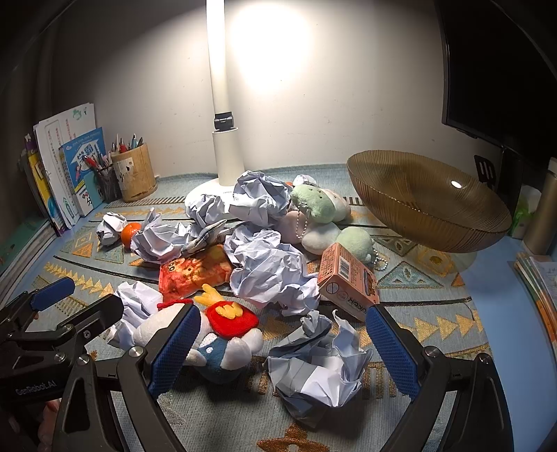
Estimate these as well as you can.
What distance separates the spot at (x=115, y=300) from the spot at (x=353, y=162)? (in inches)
13.3in
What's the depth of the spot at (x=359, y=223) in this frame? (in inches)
11.1in
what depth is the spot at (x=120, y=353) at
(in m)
0.139m
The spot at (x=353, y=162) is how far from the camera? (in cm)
30.1cm
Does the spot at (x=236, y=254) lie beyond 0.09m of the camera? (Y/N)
Y
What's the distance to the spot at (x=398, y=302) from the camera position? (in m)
0.177m
